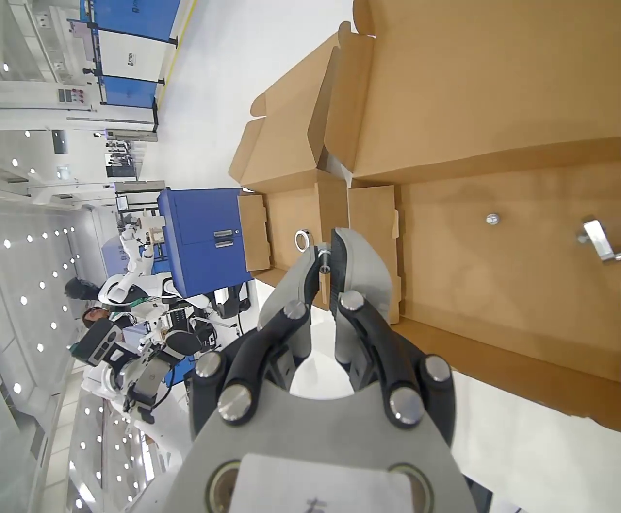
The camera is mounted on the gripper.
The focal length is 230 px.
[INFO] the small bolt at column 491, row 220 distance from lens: 10 inches
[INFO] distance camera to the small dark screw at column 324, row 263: 5 inches
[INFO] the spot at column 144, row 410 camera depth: 14 inches
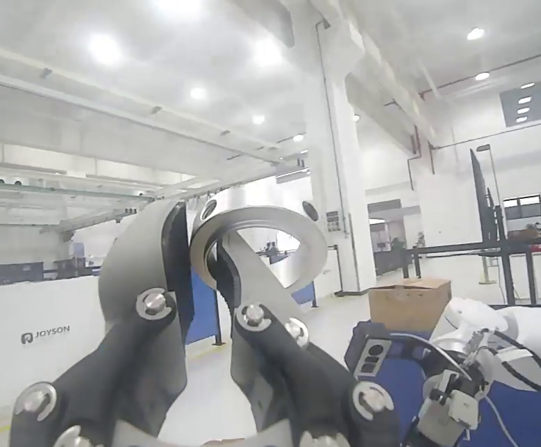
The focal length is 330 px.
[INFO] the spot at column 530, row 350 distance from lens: 16 inches
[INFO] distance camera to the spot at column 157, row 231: 4 inches
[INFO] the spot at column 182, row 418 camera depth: 92 inches
